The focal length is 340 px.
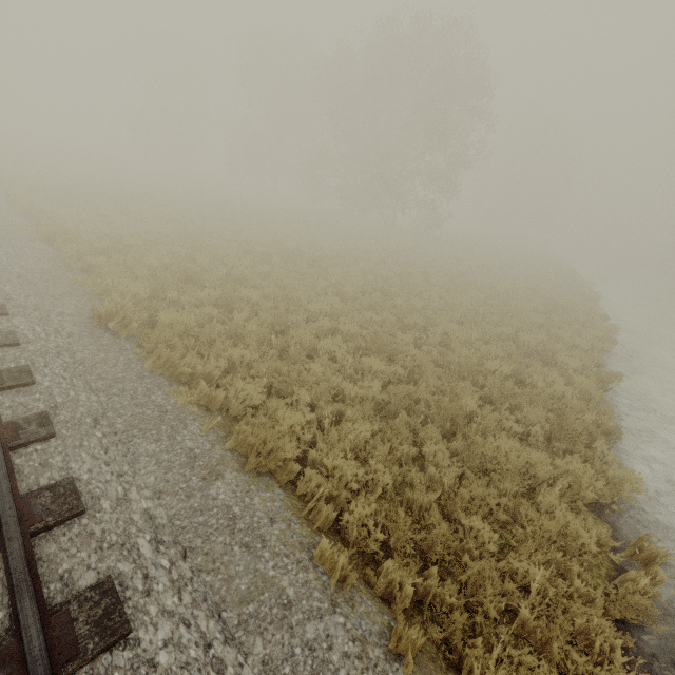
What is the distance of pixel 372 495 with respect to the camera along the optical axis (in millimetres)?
4652

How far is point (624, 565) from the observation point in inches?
178

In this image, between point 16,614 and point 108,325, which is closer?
point 16,614

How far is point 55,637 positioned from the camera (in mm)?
2314

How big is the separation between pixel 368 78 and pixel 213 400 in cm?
3188

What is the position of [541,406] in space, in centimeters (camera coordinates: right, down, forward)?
(436, 147, 720)

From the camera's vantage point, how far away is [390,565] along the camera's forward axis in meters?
3.61

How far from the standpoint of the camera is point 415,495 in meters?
4.42

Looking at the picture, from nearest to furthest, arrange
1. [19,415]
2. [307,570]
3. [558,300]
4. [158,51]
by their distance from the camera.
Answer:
1. [307,570]
2. [19,415]
3. [558,300]
4. [158,51]

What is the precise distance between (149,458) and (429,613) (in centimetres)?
353

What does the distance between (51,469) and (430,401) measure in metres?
5.66

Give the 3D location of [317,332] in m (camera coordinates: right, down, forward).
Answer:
(-0.51, -0.13, 8.89)

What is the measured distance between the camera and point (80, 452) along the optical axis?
12.3ft

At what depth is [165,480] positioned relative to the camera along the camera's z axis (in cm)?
379

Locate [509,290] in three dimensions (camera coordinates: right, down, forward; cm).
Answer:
(881, -240, 1725)

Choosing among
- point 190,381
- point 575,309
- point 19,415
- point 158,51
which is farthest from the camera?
point 158,51

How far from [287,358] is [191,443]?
3.11m

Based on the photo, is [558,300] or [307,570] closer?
[307,570]

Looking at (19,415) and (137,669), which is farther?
(19,415)
